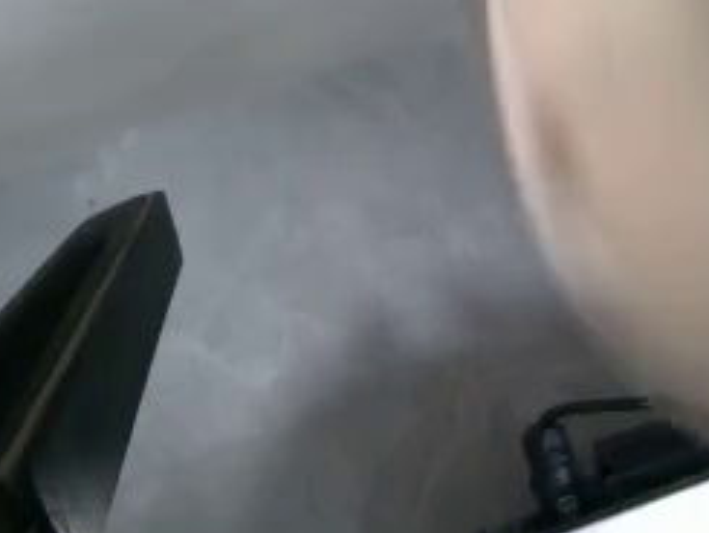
Prompt: Distance of point column 56, row 79 from the lens?
Response: The depth is 20.8 inches.

Prompt: Distance of point column 94, row 189 from the lens?
Response: The depth is 29.3 inches.

Prompt: Distance of point column 134, row 140 from the lens?
Response: The depth is 29.4 inches.

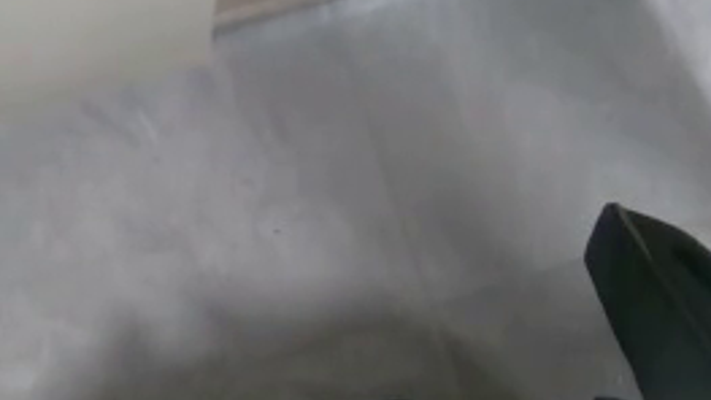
Prompt: Distance of the floor at column 423, row 163 from the lens?
Response: The depth is 30.4 inches.

Prompt: Distance of point column 401, row 212 from the lens?
Response: The depth is 29.9 inches.

Prompt: Distance of point column 233, row 152 from the lens?
Response: The depth is 29.1 inches.

